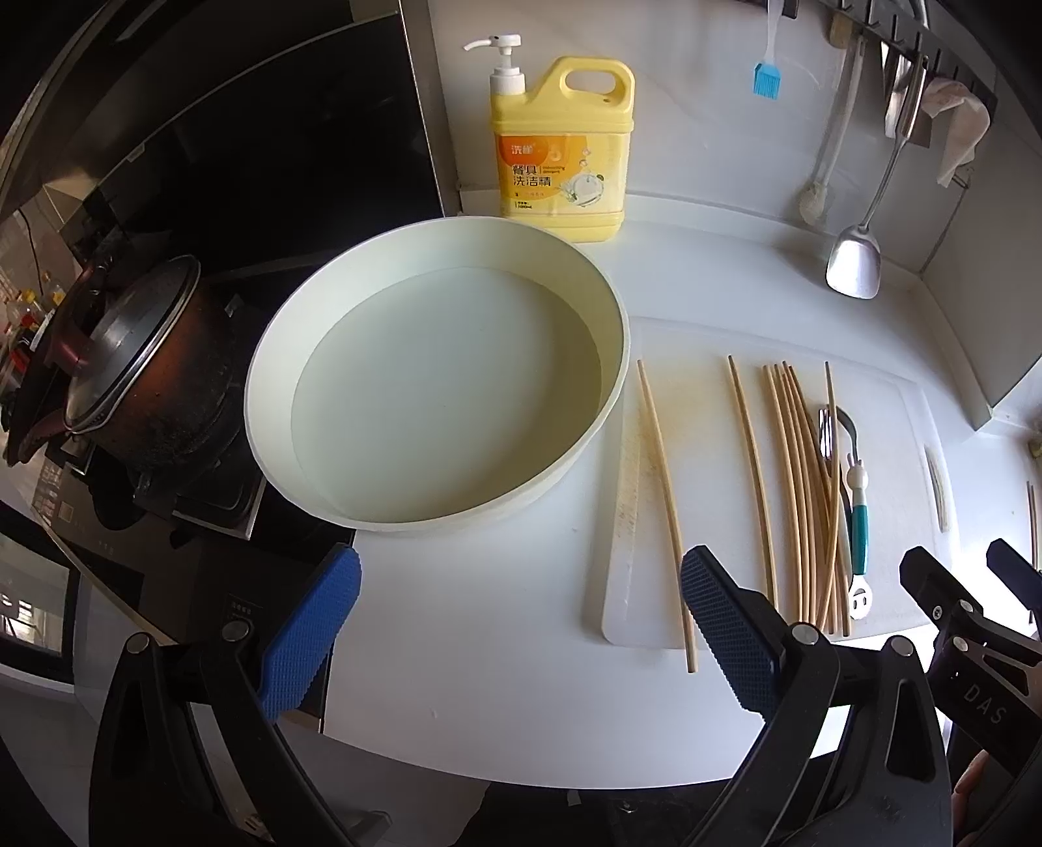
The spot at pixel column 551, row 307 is 2.5 cm above the work surface.
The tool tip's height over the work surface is 13.4 cm.
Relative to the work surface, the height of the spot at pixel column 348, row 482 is 2.5 cm.
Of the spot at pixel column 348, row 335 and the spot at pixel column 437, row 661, the spot at pixel column 437, row 661 is lower.
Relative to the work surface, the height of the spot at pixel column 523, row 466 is 2.4 cm.
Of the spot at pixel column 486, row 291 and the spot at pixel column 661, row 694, the spot at pixel column 486, row 291 is higher.
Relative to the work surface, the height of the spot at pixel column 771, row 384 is 1.7 cm.
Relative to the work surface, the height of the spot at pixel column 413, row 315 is 2.6 cm.
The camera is 26.5 cm above the work surface.
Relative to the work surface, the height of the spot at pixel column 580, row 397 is 2.3 cm.
